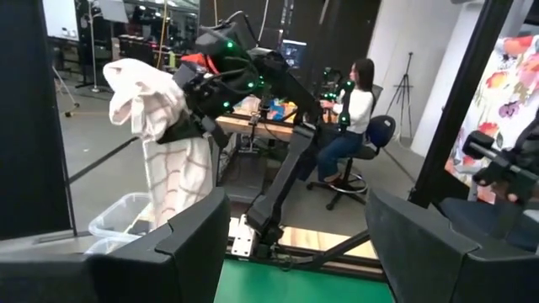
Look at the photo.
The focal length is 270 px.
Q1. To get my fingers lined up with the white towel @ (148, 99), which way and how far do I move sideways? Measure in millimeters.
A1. left by 206 millimeters

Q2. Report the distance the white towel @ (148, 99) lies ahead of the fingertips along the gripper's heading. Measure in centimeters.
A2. 33.3 centimeters

